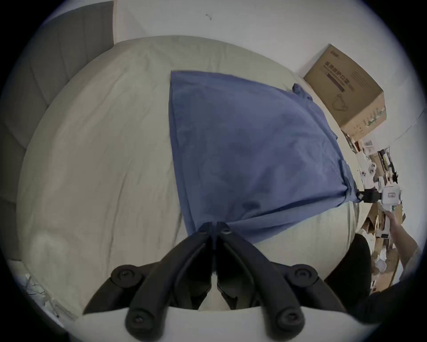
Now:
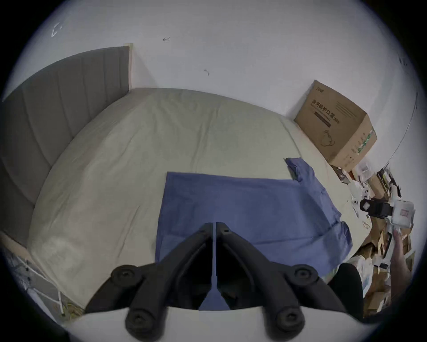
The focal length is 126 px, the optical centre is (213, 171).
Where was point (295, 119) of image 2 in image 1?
[305, 77]
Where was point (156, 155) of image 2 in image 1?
[151, 92]
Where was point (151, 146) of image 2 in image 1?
[143, 84]
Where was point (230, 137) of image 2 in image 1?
[245, 77]
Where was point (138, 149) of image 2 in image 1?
[125, 90]
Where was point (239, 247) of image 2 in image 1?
on the gripper
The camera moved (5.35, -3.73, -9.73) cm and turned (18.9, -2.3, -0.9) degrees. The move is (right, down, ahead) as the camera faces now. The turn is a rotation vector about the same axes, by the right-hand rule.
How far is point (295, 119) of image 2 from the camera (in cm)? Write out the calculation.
Same point in image 1: (305, 77)
Lens distortion: too large to triangulate
Depth by eye ≈ 104.7 cm
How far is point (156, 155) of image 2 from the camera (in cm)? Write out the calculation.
Same point in image 1: (151, 92)
Lens distortion: too large to triangulate
Depth by eye ≈ 34.5 cm
